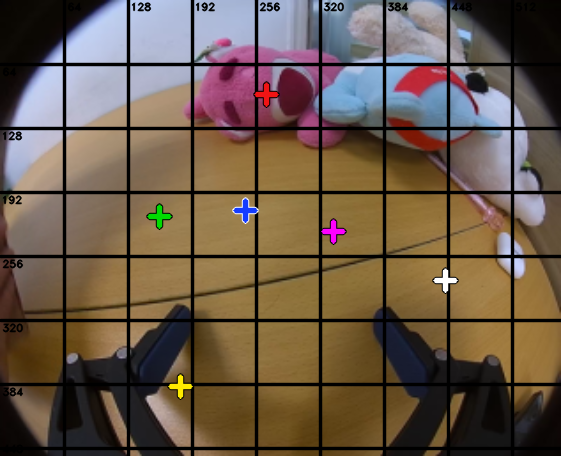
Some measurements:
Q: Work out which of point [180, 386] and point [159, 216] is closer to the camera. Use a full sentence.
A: Weighing point [180, 386] against point [159, 216] for camera distance, the nearer is point [180, 386].
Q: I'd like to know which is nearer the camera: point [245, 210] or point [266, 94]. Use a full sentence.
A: From the camera's viewpoint, the closer of point [245, 210] and point [266, 94] is point [245, 210].
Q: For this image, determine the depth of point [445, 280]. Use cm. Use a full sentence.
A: The z-distance from the camera to point [445, 280] is 12.6 cm.
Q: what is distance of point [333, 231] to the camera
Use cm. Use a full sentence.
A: From the viewpoint of this photo, point [333, 231] is 15.4 cm away.
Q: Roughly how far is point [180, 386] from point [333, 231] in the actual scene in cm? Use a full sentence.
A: The Euclidean distance from point [180, 386] to point [333, 231] measures 14.5 cm.
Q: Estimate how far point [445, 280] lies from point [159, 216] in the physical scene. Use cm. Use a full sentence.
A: The 3D distance between point [159, 216] and point [445, 280] comes to 23.9 cm.
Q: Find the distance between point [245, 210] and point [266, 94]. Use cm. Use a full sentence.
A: A string stretched from point [245, 210] to point [266, 94] would measure 13.9 cm.
